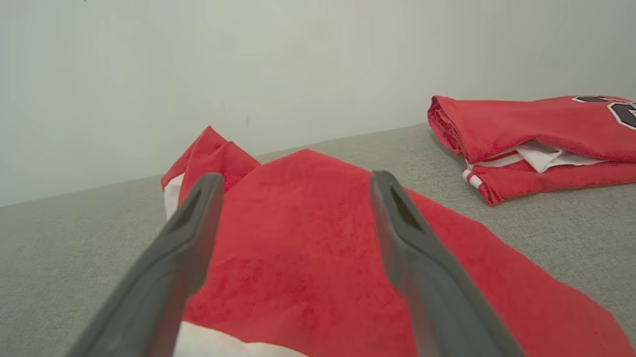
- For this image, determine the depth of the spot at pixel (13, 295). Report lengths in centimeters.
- 30.0 centimeters from the camera.
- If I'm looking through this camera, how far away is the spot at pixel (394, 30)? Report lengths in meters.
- That's 0.575 meters.
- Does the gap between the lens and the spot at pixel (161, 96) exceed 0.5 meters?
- yes
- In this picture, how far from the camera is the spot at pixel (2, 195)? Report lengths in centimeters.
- Approximately 69.7 centimeters.
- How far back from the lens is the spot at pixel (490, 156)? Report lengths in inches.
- 12.3 inches.
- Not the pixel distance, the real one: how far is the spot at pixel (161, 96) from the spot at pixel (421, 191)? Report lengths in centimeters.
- About 48.6 centimeters.
